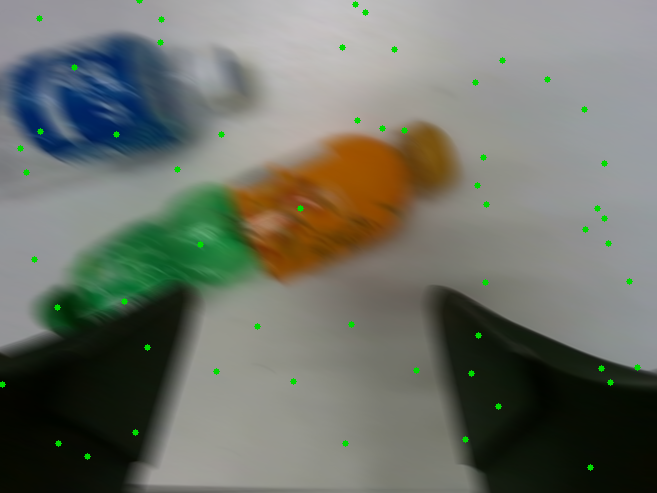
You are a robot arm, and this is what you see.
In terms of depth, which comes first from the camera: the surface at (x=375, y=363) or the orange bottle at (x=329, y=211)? The orange bottle at (x=329, y=211)
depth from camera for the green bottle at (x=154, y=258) Roughly 23.4 cm
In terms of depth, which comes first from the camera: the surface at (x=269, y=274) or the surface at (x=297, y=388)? The surface at (x=269, y=274)
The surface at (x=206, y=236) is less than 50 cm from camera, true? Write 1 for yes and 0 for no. 1
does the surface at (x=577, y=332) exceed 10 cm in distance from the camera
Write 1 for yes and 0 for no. 1
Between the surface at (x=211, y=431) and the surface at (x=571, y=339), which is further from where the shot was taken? The surface at (x=211, y=431)
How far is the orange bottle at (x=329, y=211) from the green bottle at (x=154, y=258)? Roughly 11.0 cm
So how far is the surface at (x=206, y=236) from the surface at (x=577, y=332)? Roughly 24.8 cm
